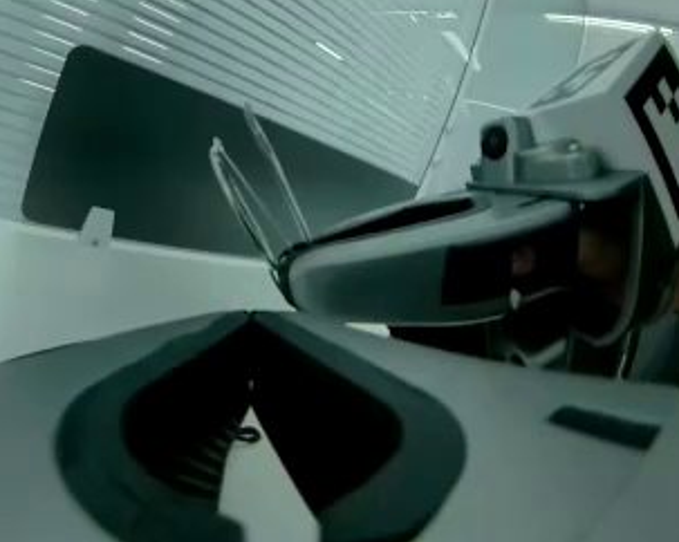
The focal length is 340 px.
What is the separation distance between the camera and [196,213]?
0.454m

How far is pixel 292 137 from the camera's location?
1.618ft

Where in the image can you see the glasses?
[249,189]

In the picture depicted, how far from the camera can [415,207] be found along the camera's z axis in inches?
6.73

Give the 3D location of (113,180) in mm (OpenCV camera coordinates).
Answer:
(-275, -97, 343)

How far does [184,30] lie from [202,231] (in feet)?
0.972

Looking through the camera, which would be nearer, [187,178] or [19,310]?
[19,310]

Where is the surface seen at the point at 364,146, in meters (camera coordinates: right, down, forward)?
(0.057, -0.245, 0.663)

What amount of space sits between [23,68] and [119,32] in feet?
0.415

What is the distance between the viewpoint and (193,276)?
460mm

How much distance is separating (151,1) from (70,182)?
0.253 meters

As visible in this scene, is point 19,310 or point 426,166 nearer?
point 19,310

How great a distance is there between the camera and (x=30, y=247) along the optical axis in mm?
296

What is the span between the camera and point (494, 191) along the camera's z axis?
0.515ft

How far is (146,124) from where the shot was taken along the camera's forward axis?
1.086 ft

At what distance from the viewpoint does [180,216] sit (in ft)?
1.441

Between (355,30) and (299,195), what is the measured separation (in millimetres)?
316

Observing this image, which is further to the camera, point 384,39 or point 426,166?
point 426,166
